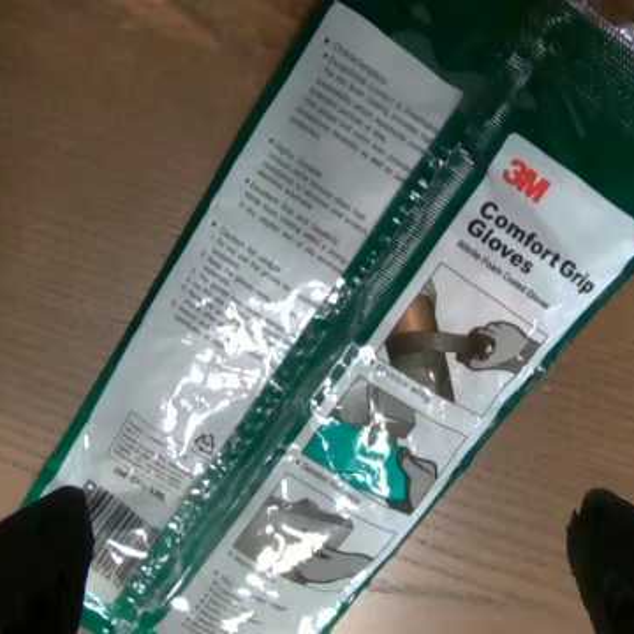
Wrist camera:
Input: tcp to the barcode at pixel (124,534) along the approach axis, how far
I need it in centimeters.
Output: 10 cm
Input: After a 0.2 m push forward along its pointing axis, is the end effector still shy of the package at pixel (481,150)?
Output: no
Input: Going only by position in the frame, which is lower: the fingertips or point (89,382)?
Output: the fingertips
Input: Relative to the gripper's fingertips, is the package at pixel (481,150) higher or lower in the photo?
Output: higher
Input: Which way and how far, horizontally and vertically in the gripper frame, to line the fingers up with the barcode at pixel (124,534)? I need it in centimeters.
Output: left 8 cm, down 12 cm
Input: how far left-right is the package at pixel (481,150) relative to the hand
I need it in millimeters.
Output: right 52 mm
